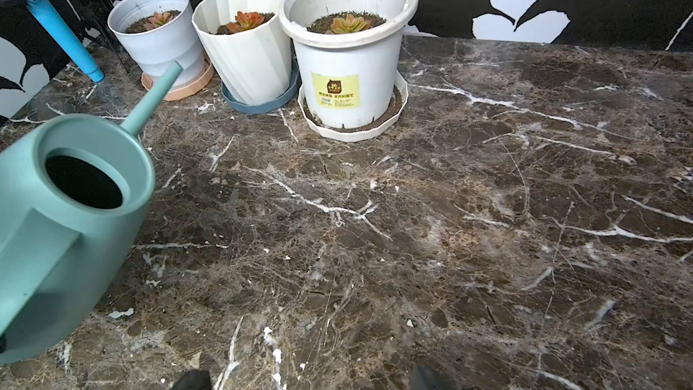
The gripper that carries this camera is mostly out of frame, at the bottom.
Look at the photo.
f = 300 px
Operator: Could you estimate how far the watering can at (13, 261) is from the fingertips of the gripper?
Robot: 180 millimetres
